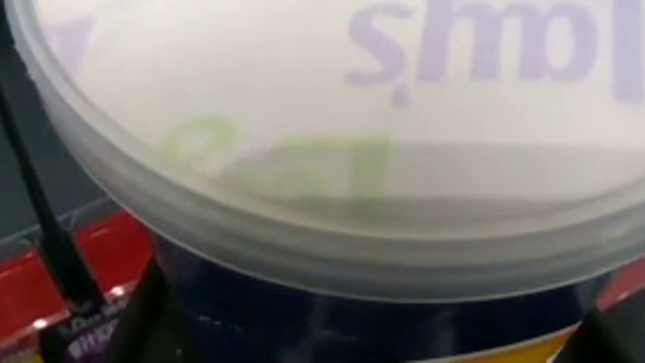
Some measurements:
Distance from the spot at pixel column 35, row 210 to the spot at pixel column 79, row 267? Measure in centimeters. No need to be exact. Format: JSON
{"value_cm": 3}
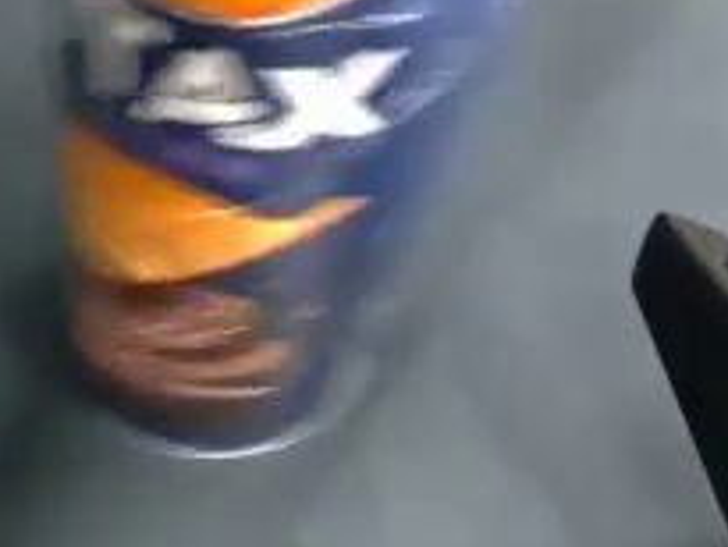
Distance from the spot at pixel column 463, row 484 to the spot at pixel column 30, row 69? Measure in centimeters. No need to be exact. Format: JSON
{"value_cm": 14}
